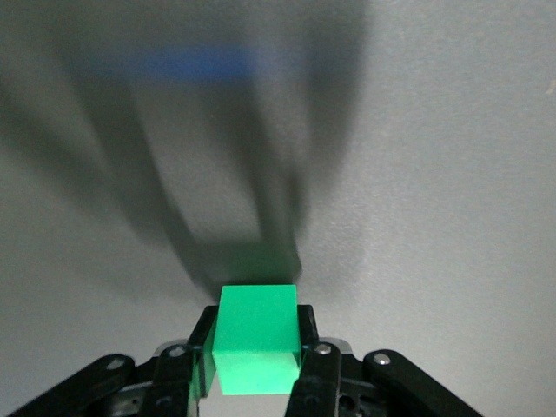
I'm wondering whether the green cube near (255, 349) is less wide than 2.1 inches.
Yes

